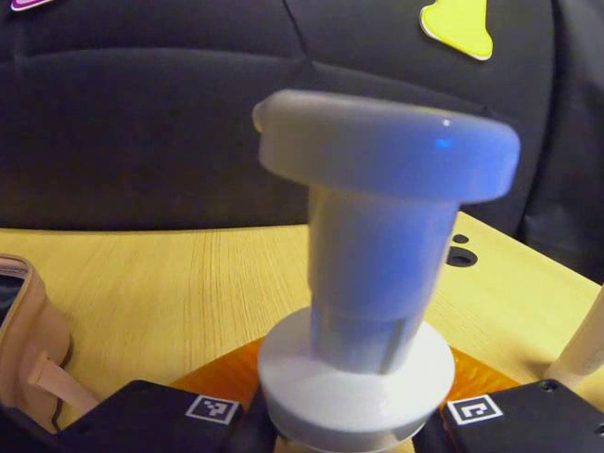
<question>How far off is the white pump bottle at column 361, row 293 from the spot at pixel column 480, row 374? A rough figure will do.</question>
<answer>74mm.</answer>
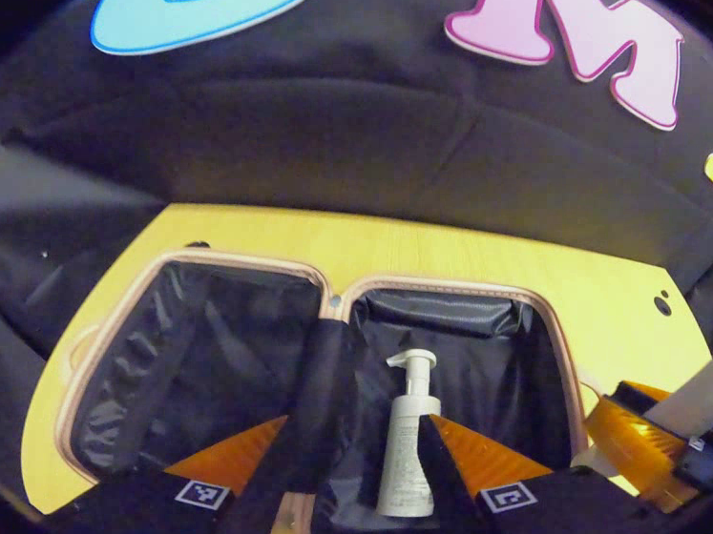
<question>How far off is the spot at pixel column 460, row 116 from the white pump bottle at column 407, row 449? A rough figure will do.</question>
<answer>381mm.</answer>
